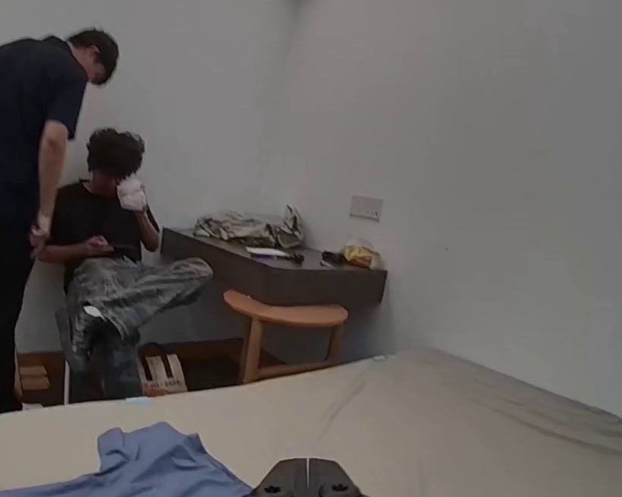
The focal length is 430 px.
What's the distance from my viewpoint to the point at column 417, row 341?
About 1.68 m from the camera.
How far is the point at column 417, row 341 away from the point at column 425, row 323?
Just about 0.08 m.
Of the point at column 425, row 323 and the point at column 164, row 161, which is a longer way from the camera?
Looks like the point at column 164, row 161.
